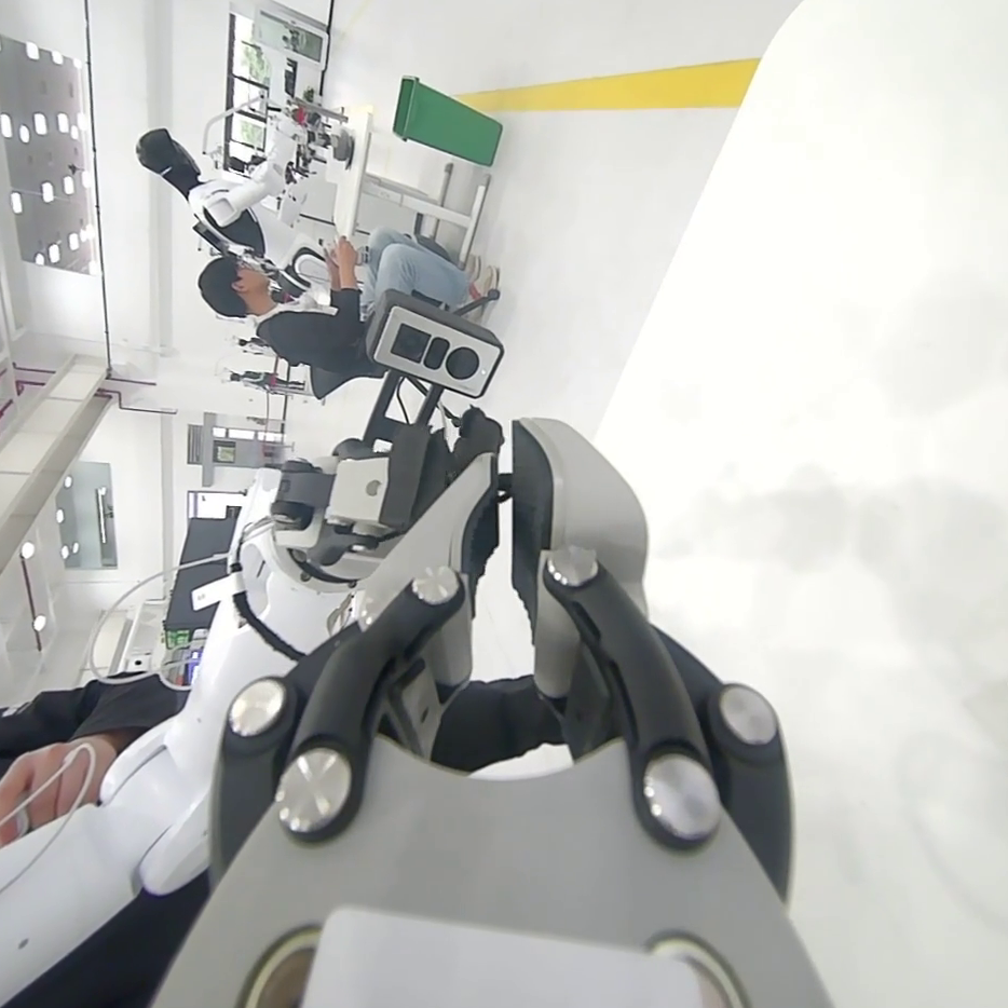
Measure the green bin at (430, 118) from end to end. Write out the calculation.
Real size: about 49.1 cm
Opposite edges: (397, 104), (499, 139)
Size in pixels = sqrt((499 - 397)^2 + (139 - 104)^2) = 108 px
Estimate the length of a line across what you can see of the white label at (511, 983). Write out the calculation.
Real size: about 3.5 cm
Opposite edges: (309, 983), (697, 983)
Size in pixels = 697 - 309 = 388 px
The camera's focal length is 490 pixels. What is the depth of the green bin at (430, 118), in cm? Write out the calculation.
Distance from the camera = focal length * real size / size in pixels = 490 * 49.1 / 108 = 222.8 cm
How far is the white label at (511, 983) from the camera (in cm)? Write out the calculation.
Distance from the camera = focal length * real size / size in pixels = 490 * 3.5 / 388 = 4.4 cm
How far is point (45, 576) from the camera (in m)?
5.054
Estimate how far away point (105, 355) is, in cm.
587.3
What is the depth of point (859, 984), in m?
0.236
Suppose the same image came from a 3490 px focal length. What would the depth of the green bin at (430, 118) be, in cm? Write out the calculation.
Distance from the camera = focal length * real size / size in pixels = 3490 * 49.1 / 108 = 1586.7 cm
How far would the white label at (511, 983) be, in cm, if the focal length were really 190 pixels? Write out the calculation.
Distance from the camera = focal length * real size / size in pixels = 190 * 3.5 / 388 = 1.7 cm
